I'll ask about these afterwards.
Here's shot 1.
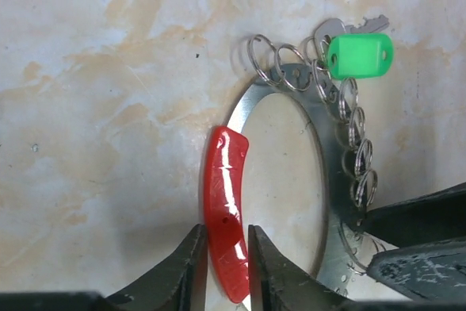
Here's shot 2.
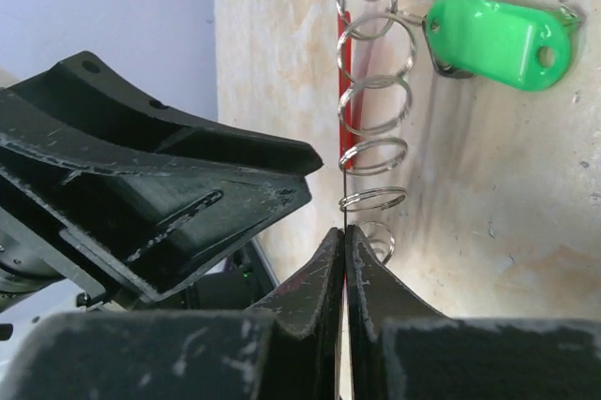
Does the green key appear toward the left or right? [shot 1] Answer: right
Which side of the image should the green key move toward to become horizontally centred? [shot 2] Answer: left
